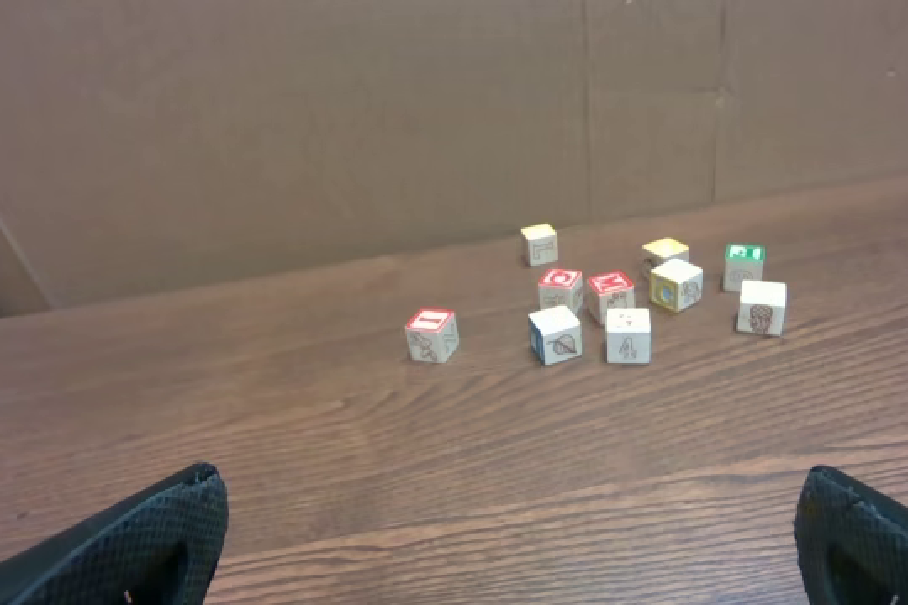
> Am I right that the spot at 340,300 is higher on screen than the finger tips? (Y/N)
Y
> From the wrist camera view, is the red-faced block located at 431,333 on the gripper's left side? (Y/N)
Y
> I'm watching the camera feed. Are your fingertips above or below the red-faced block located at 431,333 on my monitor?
below
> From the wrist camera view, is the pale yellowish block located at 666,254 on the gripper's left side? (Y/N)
N
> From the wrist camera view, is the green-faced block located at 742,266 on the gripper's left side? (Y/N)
N
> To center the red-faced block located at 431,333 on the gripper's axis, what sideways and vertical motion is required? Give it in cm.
5.5 cm left and 12.9 cm down
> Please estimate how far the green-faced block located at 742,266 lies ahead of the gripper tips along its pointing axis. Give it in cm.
~34.7 cm
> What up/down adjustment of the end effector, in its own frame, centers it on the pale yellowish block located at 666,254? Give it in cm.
9.7 cm down
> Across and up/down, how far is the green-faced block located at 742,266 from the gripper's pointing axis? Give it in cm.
19.6 cm right and 9.8 cm down
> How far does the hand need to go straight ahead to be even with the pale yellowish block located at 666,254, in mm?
~372 mm
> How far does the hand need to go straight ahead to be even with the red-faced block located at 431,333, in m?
~0.288 m
